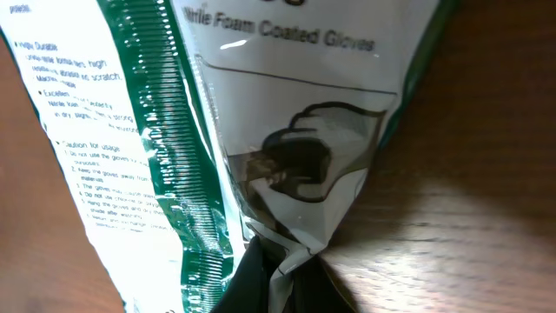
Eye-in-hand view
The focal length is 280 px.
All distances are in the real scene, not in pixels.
### how far is it point <487, 243> to point <406, 229>
2.0 centimeters

### From the camera, how far is point <406, 229>?
7.9 centimeters

### I'd like the distance from the camera to point <71, 232>.
14.7 centimeters

### Camera distance of point <550, 225>?
6.7 centimeters

### Please tell me the depth of point <348, 87> as seen from the camera.
6.6 centimeters

